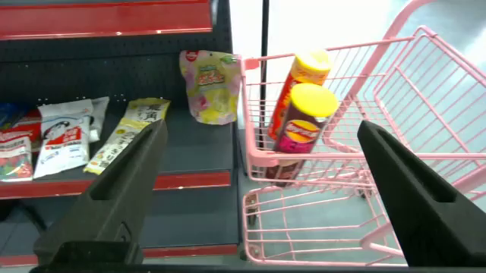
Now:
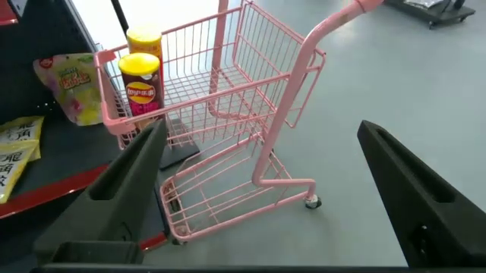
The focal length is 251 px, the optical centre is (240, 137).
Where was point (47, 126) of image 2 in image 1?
[170, 112]
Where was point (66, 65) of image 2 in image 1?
[208, 62]
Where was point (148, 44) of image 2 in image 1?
[317, 71]
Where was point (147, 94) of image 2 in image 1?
[309, 135]
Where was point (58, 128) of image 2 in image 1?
[178, 117]
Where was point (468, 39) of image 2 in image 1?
out of view
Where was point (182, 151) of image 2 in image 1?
hidden
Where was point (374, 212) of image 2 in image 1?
out of view
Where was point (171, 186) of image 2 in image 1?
[254, 199]
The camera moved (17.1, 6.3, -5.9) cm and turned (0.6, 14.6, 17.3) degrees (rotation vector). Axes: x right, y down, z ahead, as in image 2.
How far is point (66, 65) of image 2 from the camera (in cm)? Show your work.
Same point in image 1: (208, 62)
Lens distortion: small
With the camera's turn undone = (208, 62) rotated by (-0.6, -14.6, -17.3) degrees = (118, 83)
Shift in x = 118 - 66 = 52 px
Pixels from centre = 118 - 240 = -122 px
Depth = (focal length · move right - pixels from centre · move ahead) / shift = (251 · 17.1 - (-122) · (-5.9)) / 52 = (4292.1 - 719.8) / 52 = 3572.3 / 52 = 68.7 cm
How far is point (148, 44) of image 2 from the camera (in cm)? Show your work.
Same point in image 1: (317, 71)
Lens distortion: small
With the camera's turn undone = (317, 71) rotated by (-0.6, -14.6, -17.3) degrees = (230, 66)
Shift in x = 230 - 148 = 82 px
Pixels from centre = 230 - 240 = -10 px
Depth = (focal length · move right - pixels from centre · move ahead) / shift = (251 · 17.1 - (-10) · (-5.9)) / 82 = (4292.1 - 59) / 82 = 4233.1 / 82 = 51.6 cm
